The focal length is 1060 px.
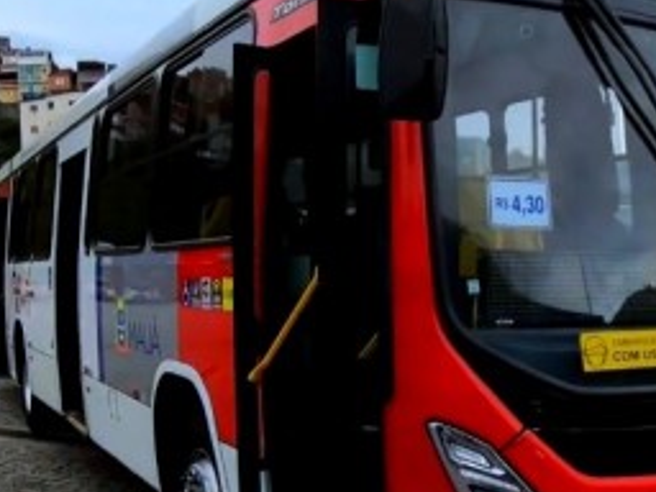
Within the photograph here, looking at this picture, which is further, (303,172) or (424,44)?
(303,172)

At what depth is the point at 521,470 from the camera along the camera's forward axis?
321 centimetres

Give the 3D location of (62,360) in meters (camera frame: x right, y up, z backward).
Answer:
(-2.15, -0.93, -8.60)

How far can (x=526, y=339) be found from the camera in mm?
3320

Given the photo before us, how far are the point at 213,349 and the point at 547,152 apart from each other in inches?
77.2

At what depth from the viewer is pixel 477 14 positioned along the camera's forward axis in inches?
139

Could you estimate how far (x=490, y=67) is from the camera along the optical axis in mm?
3515

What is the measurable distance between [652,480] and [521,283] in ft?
2.52

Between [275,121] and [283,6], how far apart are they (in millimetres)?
478

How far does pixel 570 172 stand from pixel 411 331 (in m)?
0.78

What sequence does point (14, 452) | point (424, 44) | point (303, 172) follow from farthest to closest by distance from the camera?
point (14, 452) > point (303, 172) > point (424, 44)

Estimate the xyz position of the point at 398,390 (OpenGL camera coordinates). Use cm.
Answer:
(23, -47, -336)

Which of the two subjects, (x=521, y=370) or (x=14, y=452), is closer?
(x=521, y=370)

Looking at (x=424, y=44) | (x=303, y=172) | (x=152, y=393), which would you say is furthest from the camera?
(x=152, y=393)

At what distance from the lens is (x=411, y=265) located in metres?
3.33

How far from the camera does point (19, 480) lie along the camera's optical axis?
329 inches

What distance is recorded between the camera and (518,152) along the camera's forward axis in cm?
349

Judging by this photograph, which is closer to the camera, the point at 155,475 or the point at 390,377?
the point at 390,377

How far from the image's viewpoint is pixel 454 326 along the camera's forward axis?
328 cm

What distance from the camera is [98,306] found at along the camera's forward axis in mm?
7135

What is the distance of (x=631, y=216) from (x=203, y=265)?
213 centimetres

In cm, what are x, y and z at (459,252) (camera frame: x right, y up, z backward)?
(42, -2, -336)

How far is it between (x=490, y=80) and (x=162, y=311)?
2703 millimetres
